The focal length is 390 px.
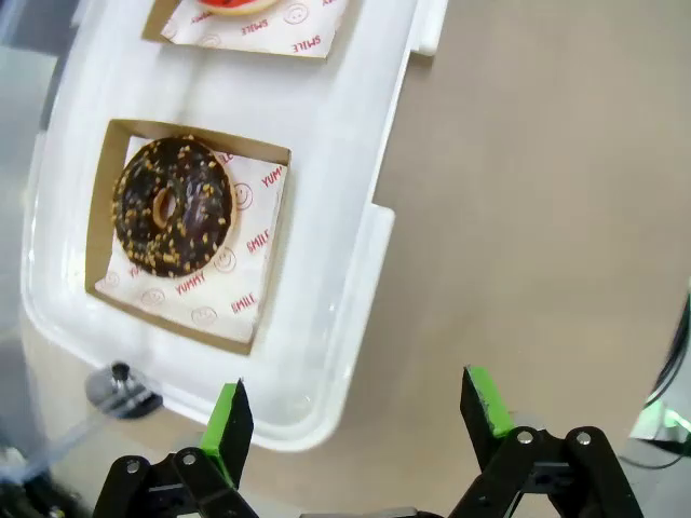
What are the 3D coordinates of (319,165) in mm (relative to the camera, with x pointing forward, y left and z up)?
(244, 16, 63)

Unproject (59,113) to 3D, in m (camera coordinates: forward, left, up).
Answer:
(0.257, 0.246, 0.130)

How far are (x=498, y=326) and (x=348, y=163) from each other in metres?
0.15

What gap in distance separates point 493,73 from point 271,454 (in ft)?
1.08

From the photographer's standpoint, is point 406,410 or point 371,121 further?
point 406,410

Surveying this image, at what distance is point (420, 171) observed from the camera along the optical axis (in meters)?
0.24

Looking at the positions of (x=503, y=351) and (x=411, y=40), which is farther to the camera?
(x=503, y=351)

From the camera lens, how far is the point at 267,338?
0.867 feet

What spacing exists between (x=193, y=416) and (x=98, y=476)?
22.6cm

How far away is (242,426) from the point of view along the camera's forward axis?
0.403 ft

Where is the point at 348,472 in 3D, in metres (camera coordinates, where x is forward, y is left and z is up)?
(0.279, -0.003, -0.164)

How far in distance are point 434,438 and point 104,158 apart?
0.32 meters

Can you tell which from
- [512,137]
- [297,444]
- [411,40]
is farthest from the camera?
[297,444]

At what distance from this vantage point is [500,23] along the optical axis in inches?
8.72

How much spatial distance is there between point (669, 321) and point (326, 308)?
0.27 metres

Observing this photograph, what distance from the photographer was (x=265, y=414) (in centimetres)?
26.2

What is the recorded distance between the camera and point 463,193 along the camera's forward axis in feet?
0.79

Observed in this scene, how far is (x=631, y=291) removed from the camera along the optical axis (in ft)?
0.77

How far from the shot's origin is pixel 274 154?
231 mm

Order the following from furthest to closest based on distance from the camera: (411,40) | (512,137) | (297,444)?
(297,444)
(512,137)
(411,40)

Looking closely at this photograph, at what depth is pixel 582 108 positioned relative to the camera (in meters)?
0.22

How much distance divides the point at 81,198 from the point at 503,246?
0.33 meters

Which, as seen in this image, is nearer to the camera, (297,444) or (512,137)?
(512,137)
